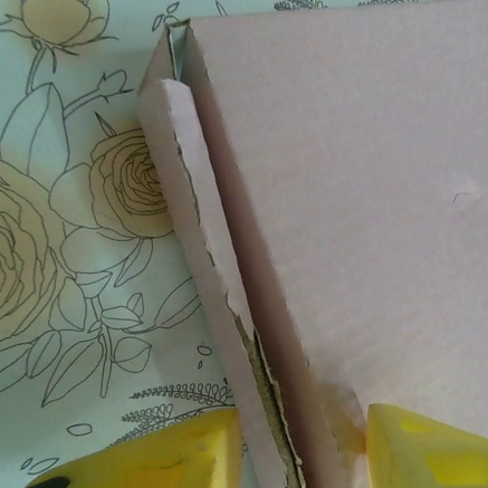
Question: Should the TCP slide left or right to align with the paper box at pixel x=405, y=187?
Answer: right

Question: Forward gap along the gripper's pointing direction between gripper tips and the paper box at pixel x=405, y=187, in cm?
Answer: 3.1

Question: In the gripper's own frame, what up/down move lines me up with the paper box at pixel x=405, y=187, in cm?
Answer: up 4.4

